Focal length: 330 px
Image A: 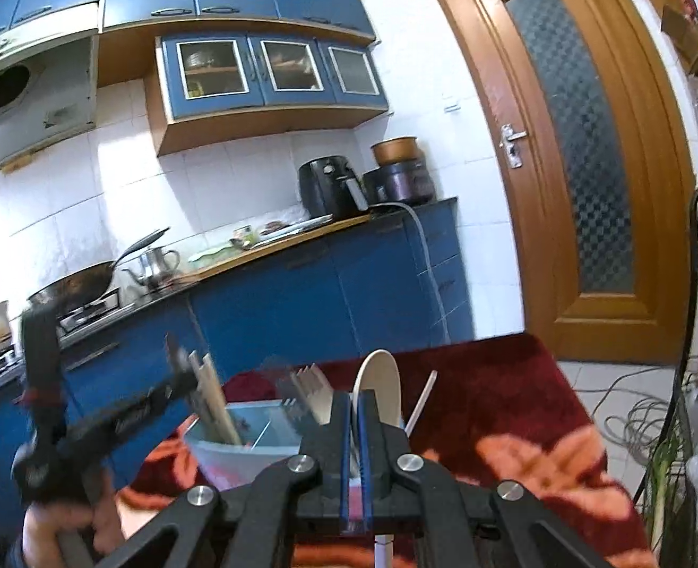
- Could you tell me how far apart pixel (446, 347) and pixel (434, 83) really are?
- Around 135.8 cm.
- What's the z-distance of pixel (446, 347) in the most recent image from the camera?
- Approximately 50.0 cm.
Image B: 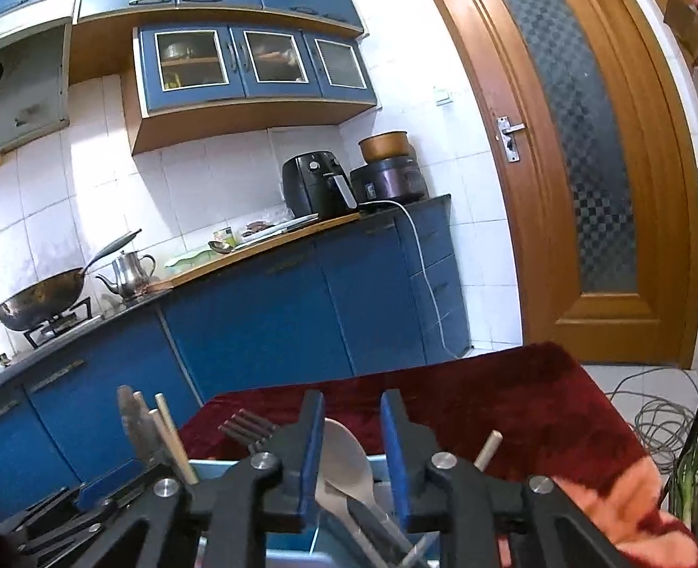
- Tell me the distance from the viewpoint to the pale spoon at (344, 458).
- I'd say 15.0 cm.
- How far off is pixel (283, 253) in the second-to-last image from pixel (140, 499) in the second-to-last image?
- Around 73.0 cm.
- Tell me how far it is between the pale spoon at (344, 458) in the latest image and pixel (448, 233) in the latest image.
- They're about 141.0 cm apart.
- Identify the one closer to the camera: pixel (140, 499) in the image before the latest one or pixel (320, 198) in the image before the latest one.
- Pixel (140, 499) in the image before the latest one is nearer.
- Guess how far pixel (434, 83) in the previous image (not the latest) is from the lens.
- 130.3 cm from the camera.
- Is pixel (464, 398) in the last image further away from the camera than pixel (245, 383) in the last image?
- no
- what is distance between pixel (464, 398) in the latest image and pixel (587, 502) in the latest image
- It comes to 19.4 cm.
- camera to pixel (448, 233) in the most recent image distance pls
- 144.2 cm, roughly.
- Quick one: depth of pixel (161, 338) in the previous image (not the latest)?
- Looks like 69.0 cm.
